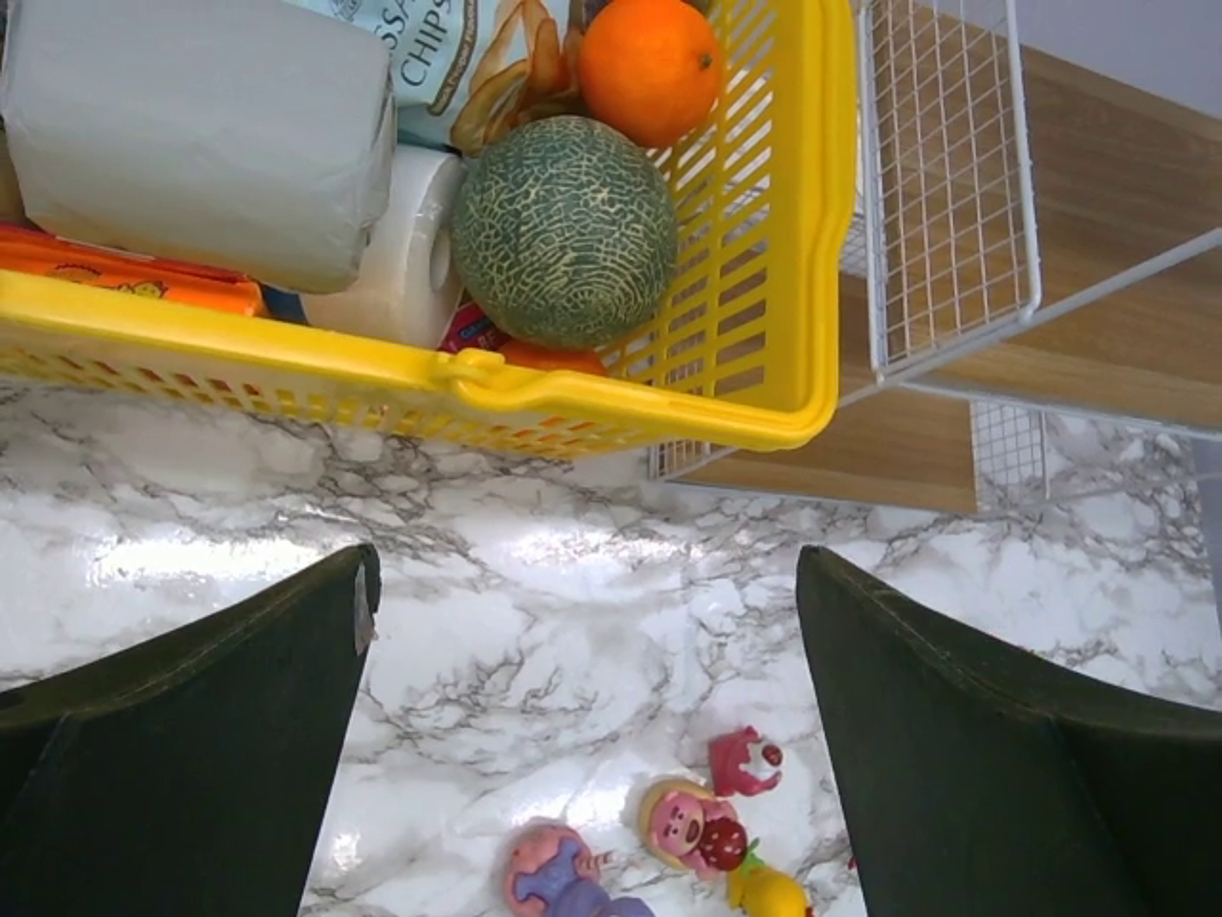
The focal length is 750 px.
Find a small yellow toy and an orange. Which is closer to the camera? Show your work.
Small yellow toy: at (760, 887), depth ≈ 47.4 cm
Orange: at (652, 65), depth ≈ 37.1 cm
Comparison: 37.1 < 47.4
Closer: orange
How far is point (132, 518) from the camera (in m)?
0.415
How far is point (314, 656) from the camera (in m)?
0.119
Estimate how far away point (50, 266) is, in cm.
28.9
